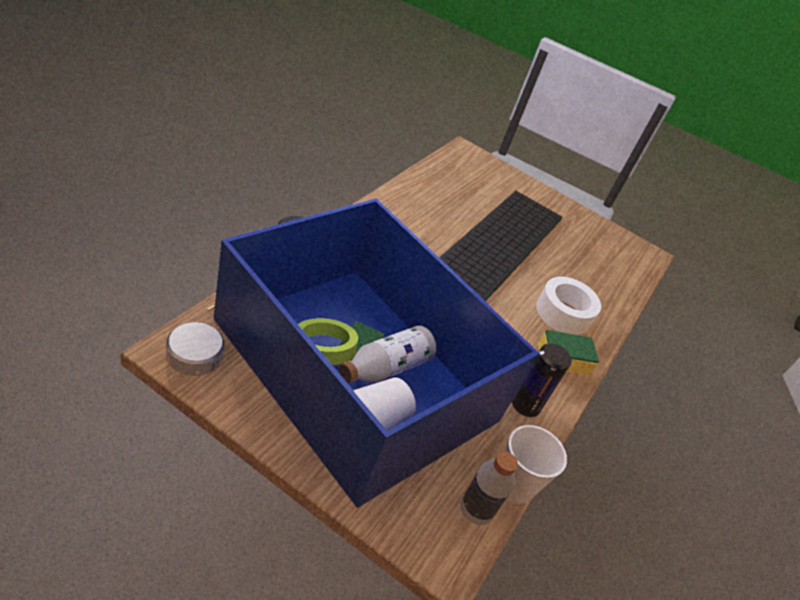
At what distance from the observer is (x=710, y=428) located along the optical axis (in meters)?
2.27

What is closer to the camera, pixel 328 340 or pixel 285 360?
pixel 285 360

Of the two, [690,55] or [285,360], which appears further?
[690,55]

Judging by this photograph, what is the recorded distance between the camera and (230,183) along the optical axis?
256.1 centimetres

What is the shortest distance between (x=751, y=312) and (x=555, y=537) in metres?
1.55

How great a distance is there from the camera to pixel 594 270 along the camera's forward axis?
151.7 cm

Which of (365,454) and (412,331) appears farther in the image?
(412,331)

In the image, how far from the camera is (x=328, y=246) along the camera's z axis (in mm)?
1194

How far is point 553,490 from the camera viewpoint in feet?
6.32

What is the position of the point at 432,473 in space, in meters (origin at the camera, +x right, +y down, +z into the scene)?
(0.048, 0.258, 1.026)

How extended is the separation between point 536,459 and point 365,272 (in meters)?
0.46

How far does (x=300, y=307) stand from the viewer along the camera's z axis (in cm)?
120.1

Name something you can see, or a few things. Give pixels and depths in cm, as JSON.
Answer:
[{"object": "can", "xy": [194, 349], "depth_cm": 103.5}]

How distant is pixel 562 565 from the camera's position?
1.76 metres

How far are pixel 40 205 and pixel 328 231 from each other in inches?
58.75

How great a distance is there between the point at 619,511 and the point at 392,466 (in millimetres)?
1236

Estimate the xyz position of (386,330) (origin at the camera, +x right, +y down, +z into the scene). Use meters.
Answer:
(-0.024, 0.054, 1.214)

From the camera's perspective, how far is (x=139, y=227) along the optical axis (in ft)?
7.44
